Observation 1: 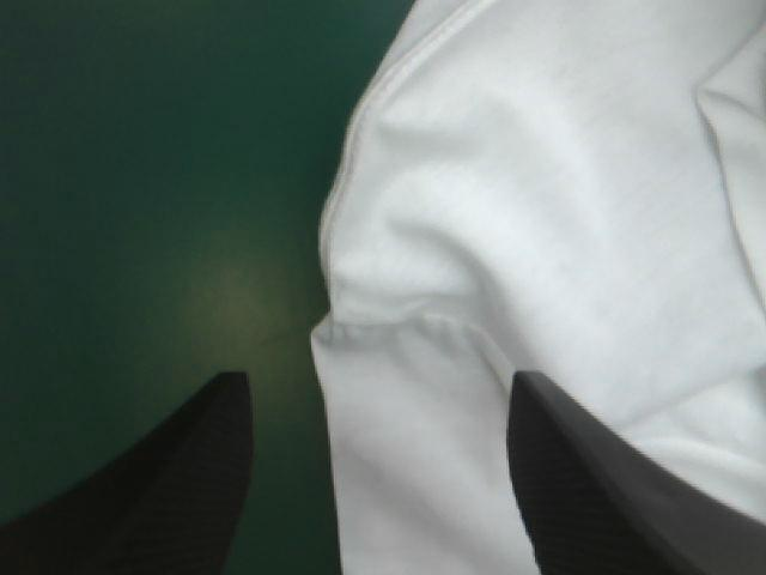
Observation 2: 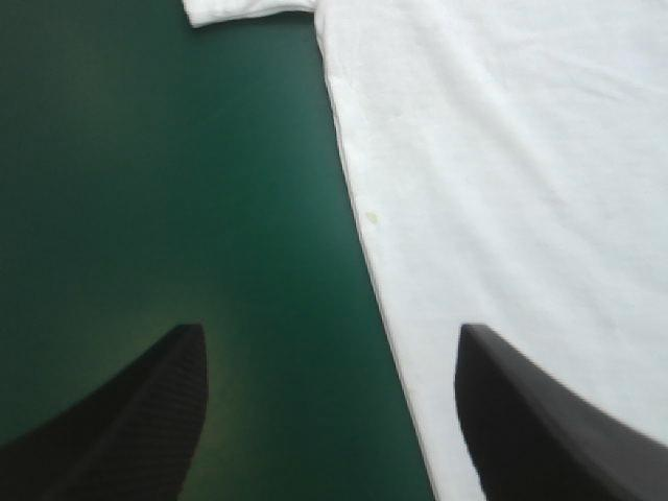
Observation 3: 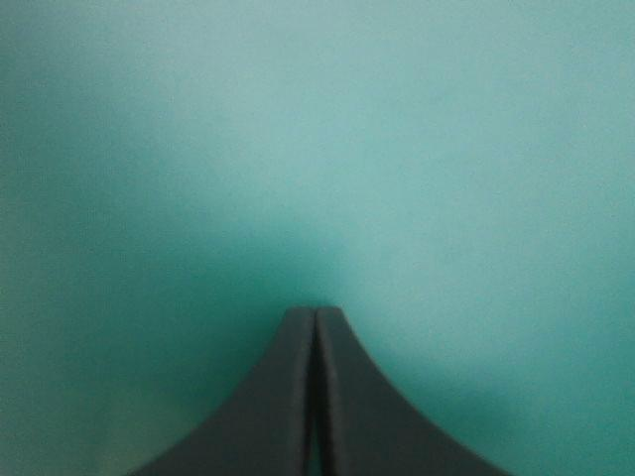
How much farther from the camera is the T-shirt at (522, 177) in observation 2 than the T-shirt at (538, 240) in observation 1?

6.3 cm

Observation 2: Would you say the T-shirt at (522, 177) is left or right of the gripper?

right

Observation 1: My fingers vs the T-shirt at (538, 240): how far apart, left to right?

4.2 cm to the right

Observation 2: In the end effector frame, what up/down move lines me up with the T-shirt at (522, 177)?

1.2 cm up

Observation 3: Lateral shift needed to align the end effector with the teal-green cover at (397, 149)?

1.9 cm to the right

